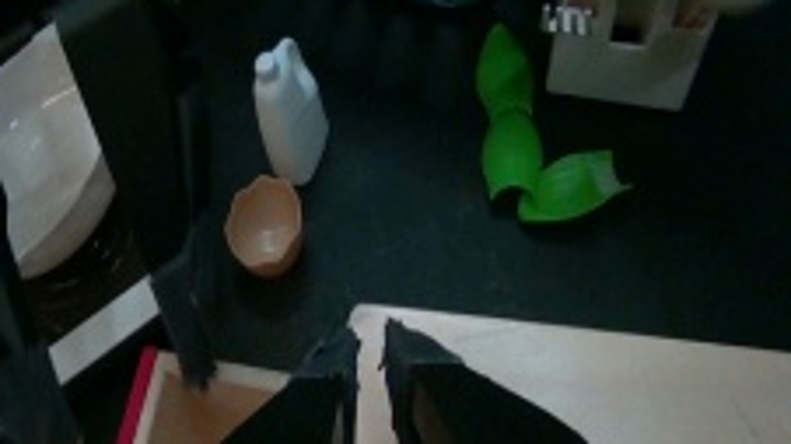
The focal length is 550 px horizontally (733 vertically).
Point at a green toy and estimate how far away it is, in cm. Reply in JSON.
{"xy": [575, 187], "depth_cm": 27.9}
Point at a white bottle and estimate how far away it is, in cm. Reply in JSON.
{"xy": [292, 117], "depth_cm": 29.1}
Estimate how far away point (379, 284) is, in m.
0.292
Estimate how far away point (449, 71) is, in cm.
33.5
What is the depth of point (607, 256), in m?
0.274
